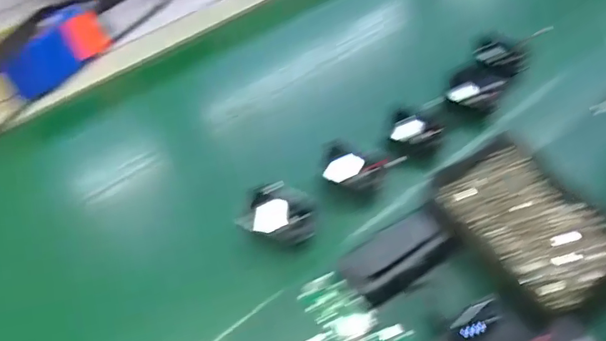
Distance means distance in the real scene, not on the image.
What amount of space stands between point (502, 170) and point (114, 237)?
0.534m

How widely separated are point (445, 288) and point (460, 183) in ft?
0.375

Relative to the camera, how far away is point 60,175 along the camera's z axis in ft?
2.224

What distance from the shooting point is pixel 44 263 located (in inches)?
25.80

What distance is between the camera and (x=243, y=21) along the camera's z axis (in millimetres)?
797

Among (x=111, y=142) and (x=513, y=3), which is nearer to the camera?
(x=111, y=142)

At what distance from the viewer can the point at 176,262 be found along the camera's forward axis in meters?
0.753

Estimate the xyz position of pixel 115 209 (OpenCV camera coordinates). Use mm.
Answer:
(-276, 57, 727)

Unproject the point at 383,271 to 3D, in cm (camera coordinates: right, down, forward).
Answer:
(7.3, 9.2, 44.9)

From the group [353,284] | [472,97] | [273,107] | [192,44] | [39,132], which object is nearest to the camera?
[353,284]

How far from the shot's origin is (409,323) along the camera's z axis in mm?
443

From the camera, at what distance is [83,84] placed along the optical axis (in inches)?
26.80

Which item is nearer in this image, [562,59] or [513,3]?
[562,59]

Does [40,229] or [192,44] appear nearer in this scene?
[40,229]

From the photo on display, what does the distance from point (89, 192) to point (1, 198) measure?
0.108 metres

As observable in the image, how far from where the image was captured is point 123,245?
2.368 ft

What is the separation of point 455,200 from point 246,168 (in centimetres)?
42.9

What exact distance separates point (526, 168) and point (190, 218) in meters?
0.500

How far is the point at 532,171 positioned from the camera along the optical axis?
479 mm

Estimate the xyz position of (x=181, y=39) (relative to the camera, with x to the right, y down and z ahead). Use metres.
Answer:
(-0.180, -0.194, 0.732)

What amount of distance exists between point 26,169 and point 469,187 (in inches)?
21.77

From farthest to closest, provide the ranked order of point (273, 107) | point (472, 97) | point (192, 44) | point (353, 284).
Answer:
point (273, 107)
point (192, 44)
point (472, 97)
point (353, 284)

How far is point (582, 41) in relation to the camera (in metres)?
0.761
